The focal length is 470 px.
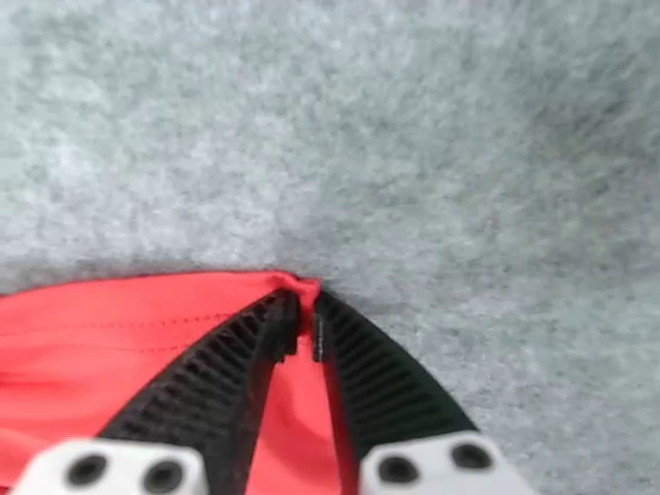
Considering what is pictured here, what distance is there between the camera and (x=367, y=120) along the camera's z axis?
0.090 meters

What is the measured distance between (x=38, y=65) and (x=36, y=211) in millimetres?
35

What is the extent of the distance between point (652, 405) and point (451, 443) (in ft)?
0.309

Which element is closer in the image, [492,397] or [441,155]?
[441,155]

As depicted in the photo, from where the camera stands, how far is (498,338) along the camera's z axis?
0.400ft

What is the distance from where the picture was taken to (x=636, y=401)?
134 mm

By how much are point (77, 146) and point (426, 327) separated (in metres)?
0.091

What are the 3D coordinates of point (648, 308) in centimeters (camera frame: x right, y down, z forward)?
(7.8, 1.6, 11.4)

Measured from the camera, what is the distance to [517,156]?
9.3cm

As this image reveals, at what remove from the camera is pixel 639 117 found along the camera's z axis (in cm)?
8.7

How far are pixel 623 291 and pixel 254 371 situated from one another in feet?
0.287

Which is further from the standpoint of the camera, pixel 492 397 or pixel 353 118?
pixel 492 397

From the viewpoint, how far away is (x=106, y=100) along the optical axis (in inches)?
3.56

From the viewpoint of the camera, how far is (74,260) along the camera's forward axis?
0.114m

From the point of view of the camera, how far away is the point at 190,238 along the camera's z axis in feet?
0.356

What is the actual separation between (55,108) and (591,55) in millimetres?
100

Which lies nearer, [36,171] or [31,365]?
[36,171]

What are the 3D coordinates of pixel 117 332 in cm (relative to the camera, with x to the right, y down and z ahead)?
(-5.4, 2.4, 12.3)

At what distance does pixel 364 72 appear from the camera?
3.35 inches

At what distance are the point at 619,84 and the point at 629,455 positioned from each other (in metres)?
0.125

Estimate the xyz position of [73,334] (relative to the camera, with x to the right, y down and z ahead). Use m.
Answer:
(-0.066, 0.025, 0.124)

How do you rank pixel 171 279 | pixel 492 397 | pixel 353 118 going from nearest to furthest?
pixel 353 118
pixel 171 279
pixel 492 397

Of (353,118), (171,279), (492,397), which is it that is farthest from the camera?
(492,397)
